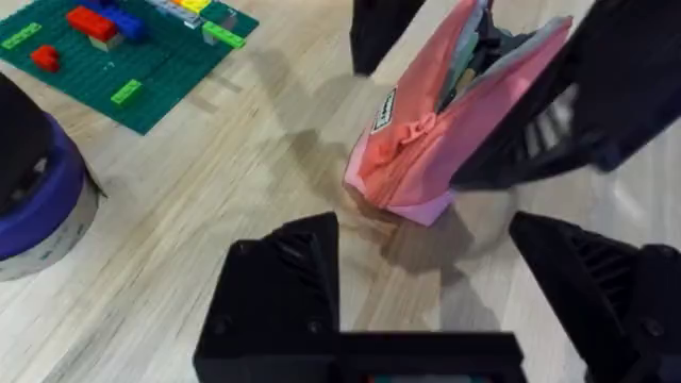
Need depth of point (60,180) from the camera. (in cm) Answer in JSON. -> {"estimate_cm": 21.4}
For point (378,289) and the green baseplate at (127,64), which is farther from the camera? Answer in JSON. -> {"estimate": "green baseplate at (127,64)"}
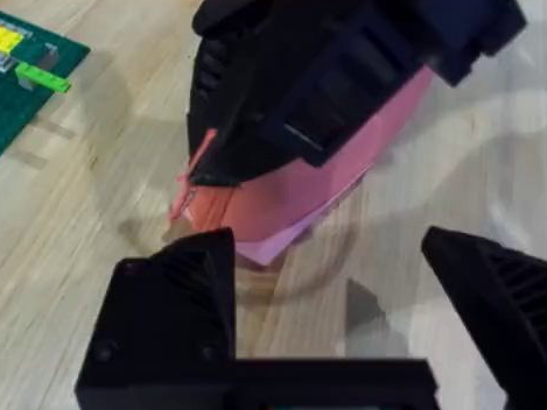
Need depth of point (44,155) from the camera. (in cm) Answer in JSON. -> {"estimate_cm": 27.5}
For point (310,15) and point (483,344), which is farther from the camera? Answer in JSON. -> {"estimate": "point (483,344)"}
